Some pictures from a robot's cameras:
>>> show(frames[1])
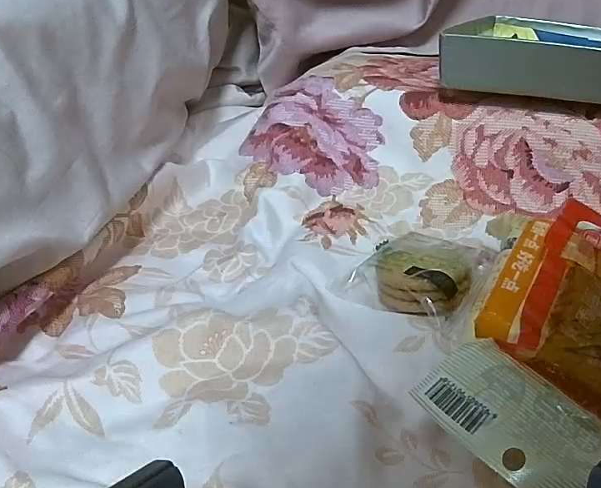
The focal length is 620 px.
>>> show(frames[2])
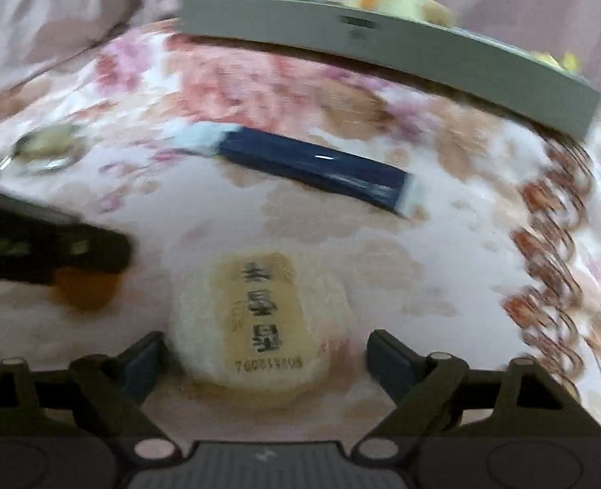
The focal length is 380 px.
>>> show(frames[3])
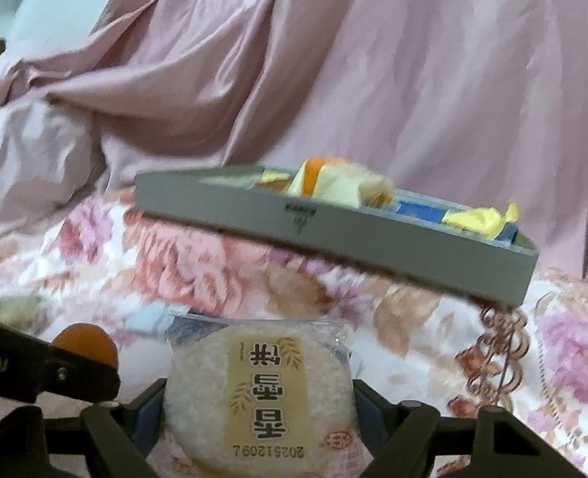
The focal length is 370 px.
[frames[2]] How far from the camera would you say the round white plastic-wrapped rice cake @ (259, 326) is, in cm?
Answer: I'd estimate 13.9 cm.
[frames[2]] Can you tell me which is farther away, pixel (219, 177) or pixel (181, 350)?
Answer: Pixel (219, 177) lies farther out.
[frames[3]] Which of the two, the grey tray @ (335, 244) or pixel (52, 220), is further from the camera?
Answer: Pixel (52, 220), it's more distant.
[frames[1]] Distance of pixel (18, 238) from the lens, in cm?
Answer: The depth is 29.1 cm.
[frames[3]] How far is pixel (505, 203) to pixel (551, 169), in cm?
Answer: That's roughly 10.0 cm.
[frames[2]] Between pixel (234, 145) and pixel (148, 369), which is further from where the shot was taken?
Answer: It's pixel (234, 145).
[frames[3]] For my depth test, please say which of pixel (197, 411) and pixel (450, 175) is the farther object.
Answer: That would be pixel (450, 175).
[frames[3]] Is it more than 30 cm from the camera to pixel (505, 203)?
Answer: Yes.
